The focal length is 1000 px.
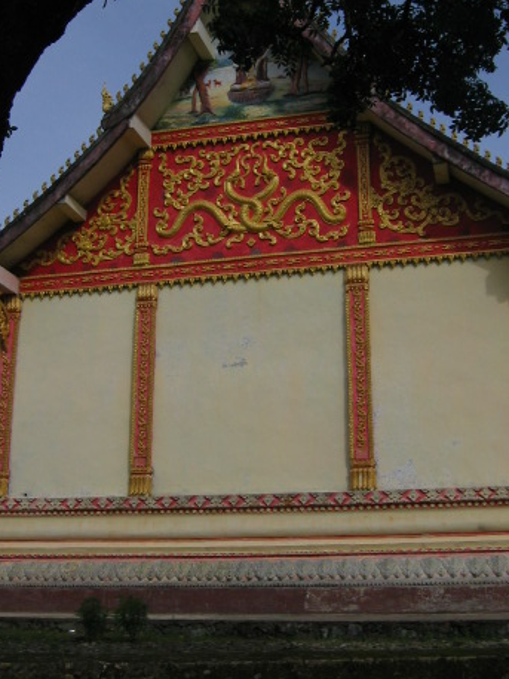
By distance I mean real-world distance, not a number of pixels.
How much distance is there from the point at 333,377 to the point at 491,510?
7.77ft

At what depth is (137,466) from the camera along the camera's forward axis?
1229cm

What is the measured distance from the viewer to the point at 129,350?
41.9ft

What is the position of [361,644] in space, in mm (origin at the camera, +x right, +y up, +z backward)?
(937, -2670, -8911)

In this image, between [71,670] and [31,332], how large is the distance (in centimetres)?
1128

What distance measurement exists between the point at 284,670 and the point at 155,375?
33.4ft

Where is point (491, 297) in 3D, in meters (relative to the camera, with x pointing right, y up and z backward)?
(2.74, 0.49, -11.55)

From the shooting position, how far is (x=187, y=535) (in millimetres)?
11856

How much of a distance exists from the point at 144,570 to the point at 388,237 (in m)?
4.87

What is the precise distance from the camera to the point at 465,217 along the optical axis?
467 inches

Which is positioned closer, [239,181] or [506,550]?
[506,550]

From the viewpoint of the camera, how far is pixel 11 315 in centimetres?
1343

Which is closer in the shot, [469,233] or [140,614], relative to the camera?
[140,614]

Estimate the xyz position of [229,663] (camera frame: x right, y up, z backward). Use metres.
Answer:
(-0.06, -0.79, -2.48)

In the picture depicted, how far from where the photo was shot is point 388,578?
10.9 m

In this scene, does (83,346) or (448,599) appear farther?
(83,346)

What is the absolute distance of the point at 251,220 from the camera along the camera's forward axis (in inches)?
500

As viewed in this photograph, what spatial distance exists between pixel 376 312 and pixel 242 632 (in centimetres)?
397

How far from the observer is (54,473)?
1270 centimetres

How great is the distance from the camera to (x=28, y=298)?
44.2ft

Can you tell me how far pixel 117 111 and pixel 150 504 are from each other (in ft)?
16.5
